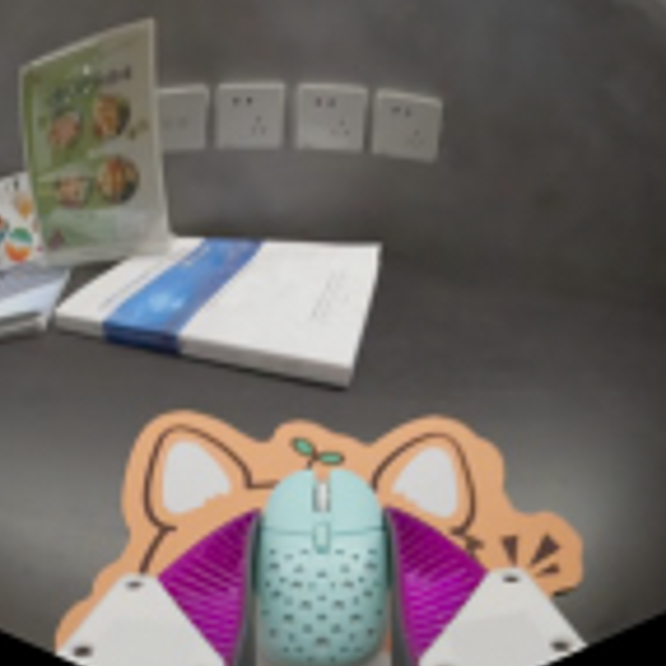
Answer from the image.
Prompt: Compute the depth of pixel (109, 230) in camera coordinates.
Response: 462mm.

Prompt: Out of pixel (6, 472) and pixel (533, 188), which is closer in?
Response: Pixel (6, 472).

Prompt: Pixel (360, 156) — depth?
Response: 513mm.

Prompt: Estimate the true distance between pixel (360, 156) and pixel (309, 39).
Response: 181mm.

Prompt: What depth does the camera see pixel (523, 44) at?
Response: 420mm.

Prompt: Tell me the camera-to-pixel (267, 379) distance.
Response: 316mm.

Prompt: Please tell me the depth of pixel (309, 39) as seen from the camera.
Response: 429mm.

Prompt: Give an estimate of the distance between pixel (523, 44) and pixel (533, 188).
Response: 232mm.

